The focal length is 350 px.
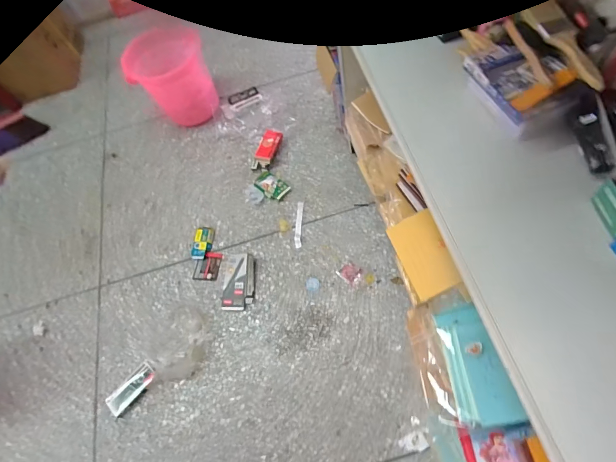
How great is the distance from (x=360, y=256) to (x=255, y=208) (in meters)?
0.451

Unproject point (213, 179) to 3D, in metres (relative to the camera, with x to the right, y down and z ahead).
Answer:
(-0.384, -0.209, 1.468)

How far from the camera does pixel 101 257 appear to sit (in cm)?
139.5

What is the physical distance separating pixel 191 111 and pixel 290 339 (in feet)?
3.457

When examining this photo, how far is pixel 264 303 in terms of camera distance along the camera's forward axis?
1.212 metres

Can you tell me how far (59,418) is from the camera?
3.823 feet

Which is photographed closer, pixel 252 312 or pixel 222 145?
pixel 252 312

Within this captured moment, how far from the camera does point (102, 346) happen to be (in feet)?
4.106

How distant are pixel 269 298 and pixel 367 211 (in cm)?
47.1

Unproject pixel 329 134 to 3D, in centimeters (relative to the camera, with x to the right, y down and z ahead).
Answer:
(9.2, -40.3, 147.1)

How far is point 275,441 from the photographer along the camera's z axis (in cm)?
102.5

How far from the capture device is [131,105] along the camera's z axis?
1.648m

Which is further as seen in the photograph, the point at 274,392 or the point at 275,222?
the point at 275,222

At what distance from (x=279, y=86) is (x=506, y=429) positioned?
152.2 centimetres

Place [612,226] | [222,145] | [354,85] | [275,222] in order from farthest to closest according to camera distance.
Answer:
1. [222,145]
2. [275,222]
3. [354,85]
4. [612,226]

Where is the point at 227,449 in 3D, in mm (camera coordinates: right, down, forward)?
(-232, 636, 1044)

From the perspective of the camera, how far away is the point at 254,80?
1.671 m

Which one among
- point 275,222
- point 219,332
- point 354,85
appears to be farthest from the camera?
point 275,222

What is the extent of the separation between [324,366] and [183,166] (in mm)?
985

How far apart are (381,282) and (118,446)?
95.8cm

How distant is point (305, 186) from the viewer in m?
1.378

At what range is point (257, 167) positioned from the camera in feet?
4.689

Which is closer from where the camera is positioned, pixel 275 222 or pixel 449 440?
pixel 449 440
